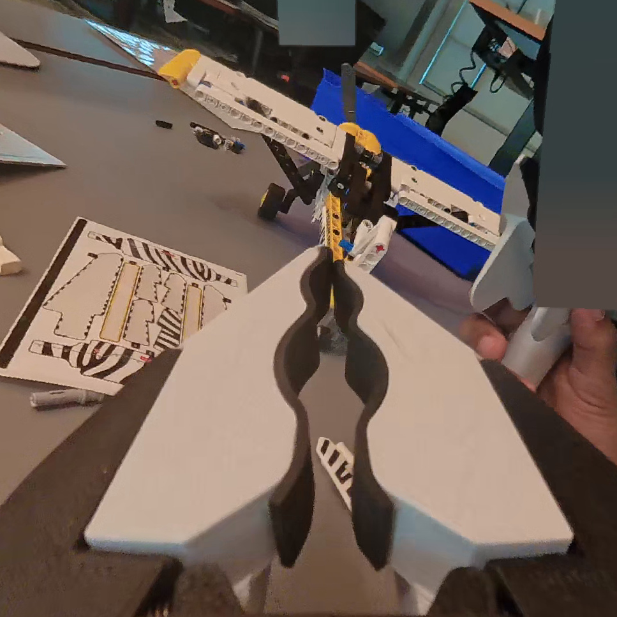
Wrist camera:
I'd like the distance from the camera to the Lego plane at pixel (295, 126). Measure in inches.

Roughly 14.1 in.

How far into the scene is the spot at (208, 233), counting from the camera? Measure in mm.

373 mm from the camera.

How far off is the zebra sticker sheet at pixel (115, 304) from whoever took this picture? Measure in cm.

25.5 cm, roughly.

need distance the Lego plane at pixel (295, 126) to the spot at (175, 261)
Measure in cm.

12.8 cm or so.

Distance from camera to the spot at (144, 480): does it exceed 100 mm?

no

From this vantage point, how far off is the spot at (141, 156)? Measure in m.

Its depth is about 0.430 m.

